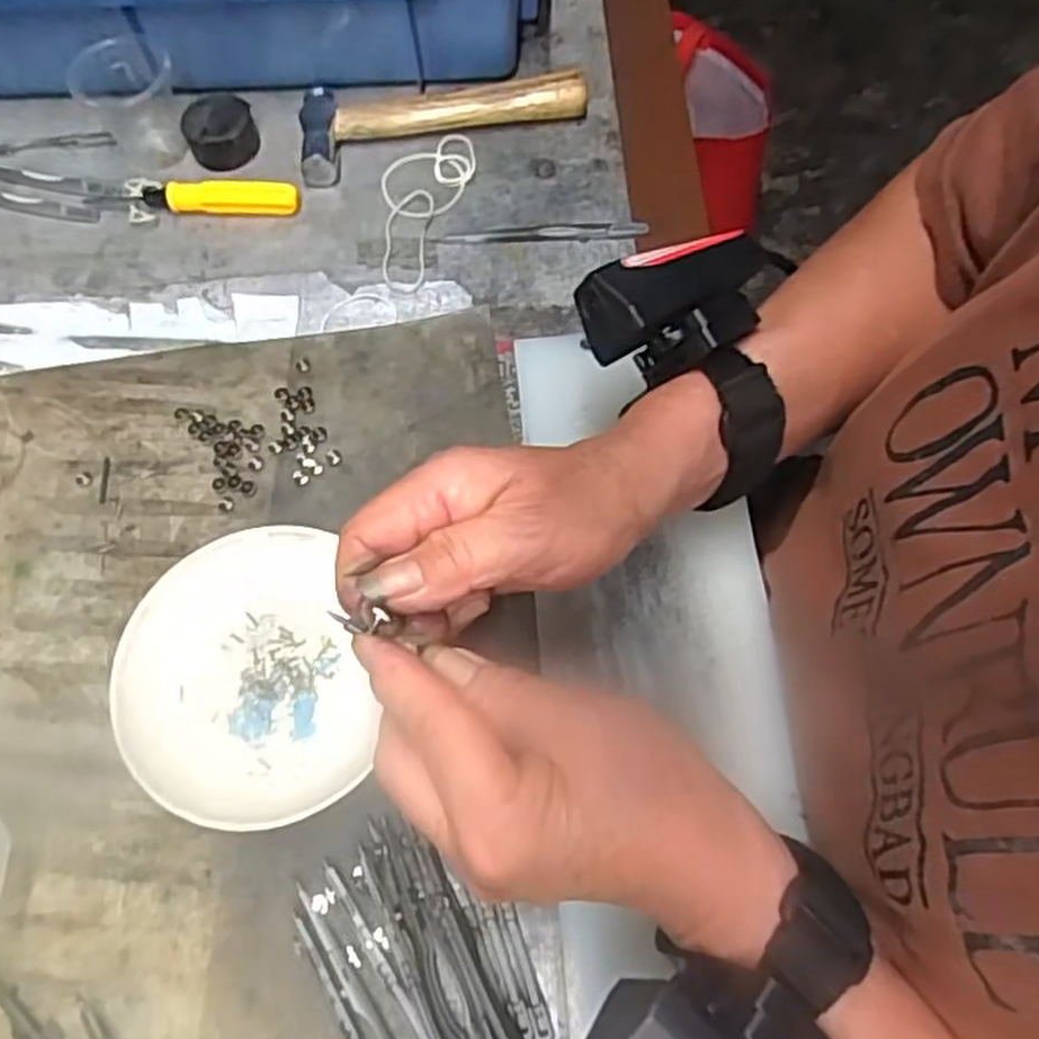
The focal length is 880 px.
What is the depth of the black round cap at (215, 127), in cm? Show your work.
Edge pixels: (220, 92), (220, 173)
Real size across the view: about 4.5 cm
Apparent size = 173 - 92 = 81 px
Depth = focal length * real size / apparent size = 880 * 4.5 / 81 = 48.9 cm
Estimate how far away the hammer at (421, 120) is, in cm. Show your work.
Edge pixels: (301, 137), (584, 117)
Real size across the view: about 15.7 cm
Apparent size = sqrt((584 - 301)^2 + (137 - 117)^2) = 284 px
Depth = focal length * real size / apparent size = 880 * 15.7 / 284 = 48.6 cm
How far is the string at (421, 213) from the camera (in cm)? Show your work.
Edge pixels: (458, 135), (386, 287)
Real size across the view: about 8.9 cm
Apparent size = sqrt((458 - 386)^2 + (287 - 135)^2) = 168 px
Depth = focal length * real size / apparent size = 880 * 8.9 / 168 = 46.6 cm
